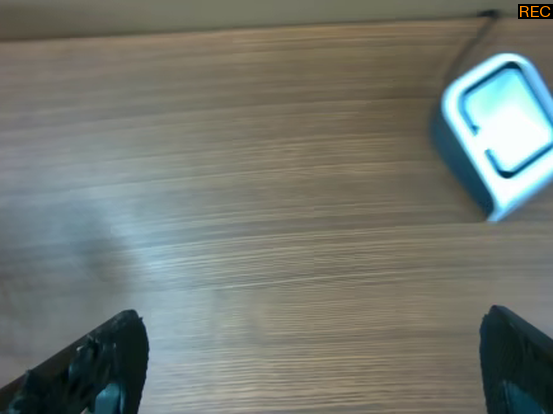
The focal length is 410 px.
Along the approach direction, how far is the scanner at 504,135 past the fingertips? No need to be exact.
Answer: 252 millimetres
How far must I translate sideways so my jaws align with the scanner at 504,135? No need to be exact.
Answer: right 158 millimetres
